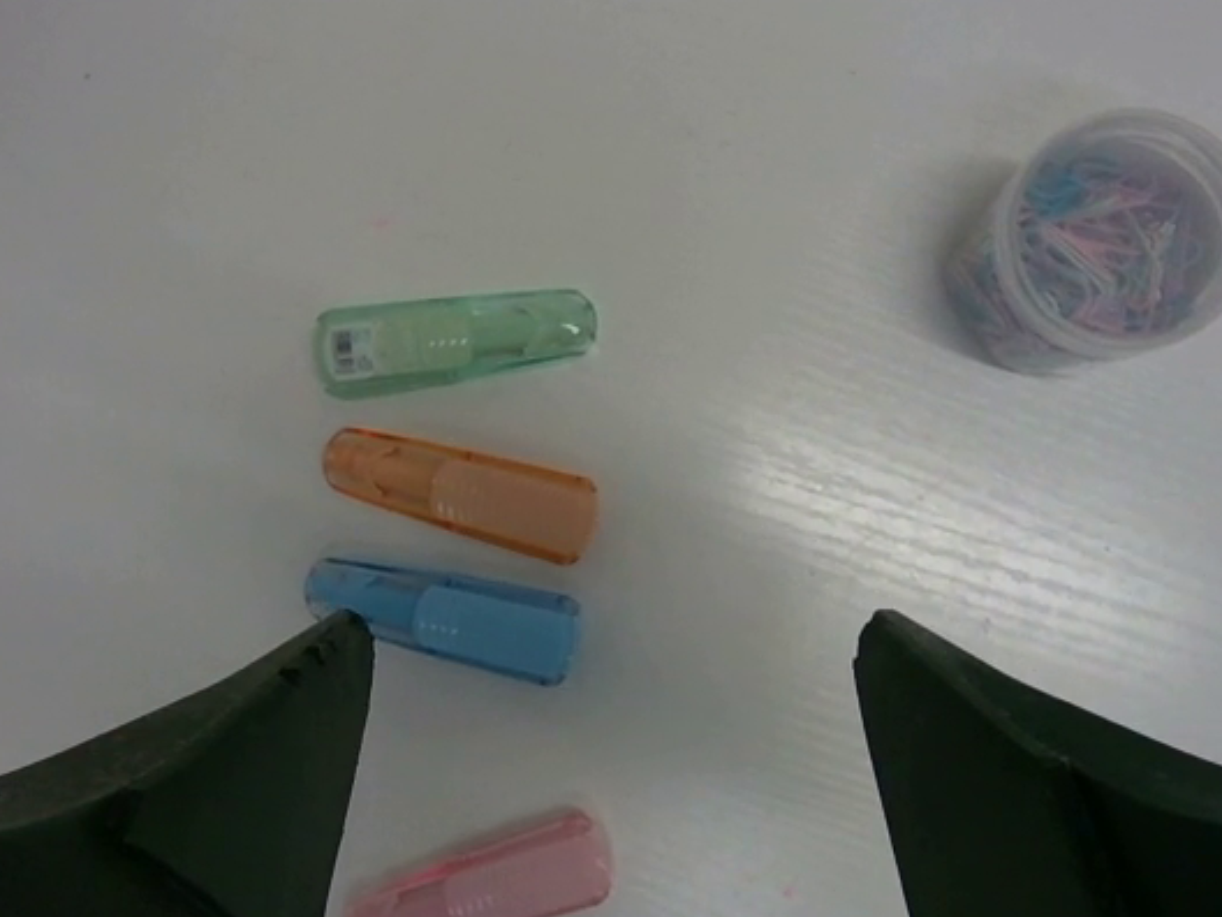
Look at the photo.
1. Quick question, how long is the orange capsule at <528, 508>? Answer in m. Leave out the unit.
0.083
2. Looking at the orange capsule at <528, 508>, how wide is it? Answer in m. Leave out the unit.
0.023
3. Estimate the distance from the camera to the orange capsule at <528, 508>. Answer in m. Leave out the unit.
0.266
